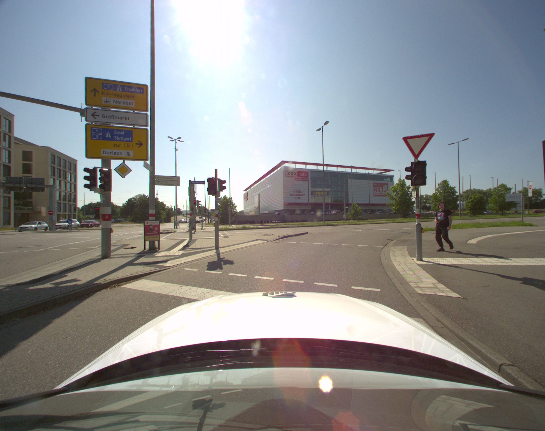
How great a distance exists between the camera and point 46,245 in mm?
10695

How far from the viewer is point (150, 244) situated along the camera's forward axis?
33.9ft

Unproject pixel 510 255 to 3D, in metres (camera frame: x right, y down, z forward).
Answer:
(7.00, 1.21, 6.10)

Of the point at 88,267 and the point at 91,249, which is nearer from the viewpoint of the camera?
the point at 88,267

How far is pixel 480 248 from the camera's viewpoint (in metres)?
7.44

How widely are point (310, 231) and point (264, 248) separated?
8043mm

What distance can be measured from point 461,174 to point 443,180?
31404 millimetres

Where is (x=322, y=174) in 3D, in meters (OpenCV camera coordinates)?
(5.71, -4.85, 25.06)

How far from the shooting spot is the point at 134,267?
585 cm

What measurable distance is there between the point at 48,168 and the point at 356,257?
3458 inches

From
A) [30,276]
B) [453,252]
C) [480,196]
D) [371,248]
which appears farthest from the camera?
[480,196]

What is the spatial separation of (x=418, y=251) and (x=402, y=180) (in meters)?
53.7

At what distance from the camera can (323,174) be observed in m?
25.1

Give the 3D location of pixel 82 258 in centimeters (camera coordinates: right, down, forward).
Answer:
(-686, 155, 721)

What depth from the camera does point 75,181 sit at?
7230cm

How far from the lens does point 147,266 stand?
19.4 ft

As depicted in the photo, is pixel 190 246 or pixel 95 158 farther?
pixel 190 246

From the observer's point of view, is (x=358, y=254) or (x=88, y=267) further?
(x=358, y=254)

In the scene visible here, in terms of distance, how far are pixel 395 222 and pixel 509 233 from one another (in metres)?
16.3

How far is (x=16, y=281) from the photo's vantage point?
4.60 metres

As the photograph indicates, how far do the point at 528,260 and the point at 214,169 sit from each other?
10.6 metres

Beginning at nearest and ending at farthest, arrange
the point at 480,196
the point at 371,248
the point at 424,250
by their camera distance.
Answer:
1. the point at 424,250
2. the point at 371,248
3. the point at 480,196

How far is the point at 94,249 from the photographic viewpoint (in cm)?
938
